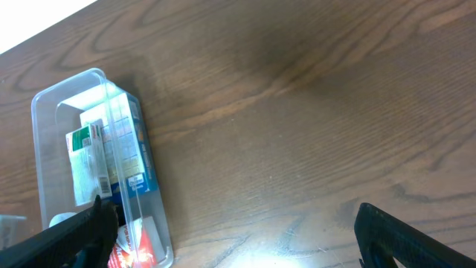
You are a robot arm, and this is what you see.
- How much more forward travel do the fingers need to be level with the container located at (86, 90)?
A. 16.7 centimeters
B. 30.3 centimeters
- B. 30.3 centimeters
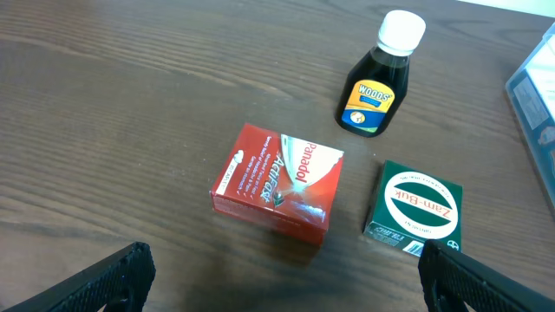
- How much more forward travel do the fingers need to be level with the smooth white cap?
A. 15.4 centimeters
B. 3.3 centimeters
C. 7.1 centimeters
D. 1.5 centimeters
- A. 15.4 centimeters
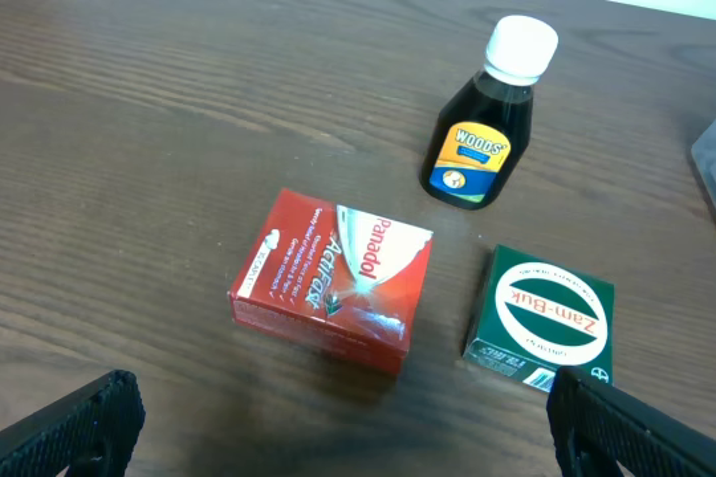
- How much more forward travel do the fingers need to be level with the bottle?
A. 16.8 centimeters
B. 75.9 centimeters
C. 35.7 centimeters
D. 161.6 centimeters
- A. 16.8 centimeters
